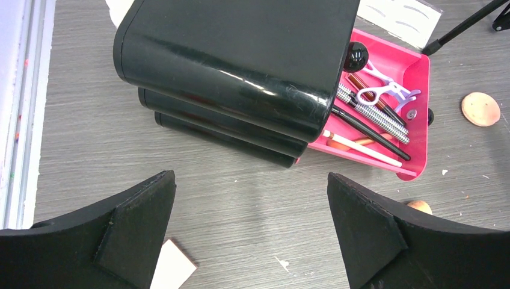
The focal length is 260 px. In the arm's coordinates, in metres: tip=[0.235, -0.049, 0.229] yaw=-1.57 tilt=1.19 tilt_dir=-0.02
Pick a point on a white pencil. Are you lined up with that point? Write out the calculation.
White pencil: pixel (340, 139)
Going straight down, the gripper lands at: (243, 209)
Error right in the image ≈ 0.112 m
Error up in the image ≈ 0.074 m
Image right, in the arm's axes = (cos(yaw), sin(yaw)) = (cos(-1.57), sin(-1.57)) = (0.001, -1.000)
Image up, in the arm's axes = (-sin(yaw), cos(yaw)) = (1.000, 0.001)
Move = error right * image right + error up * image up = 0.112 * (0.001, -1.000) + 0.074 * (1.000, 0.001) = (0.074, -0.112) m
New position = tip + move = (0.235, -0.049) + (0.074, -0.112) = (0.309, -0.161) m
Length of the move = sqrt(0.074^2 + (-0.112)^2) = 0.134 m
Lined up (within 0.02 m)? 0.134 >= 0.02, so no
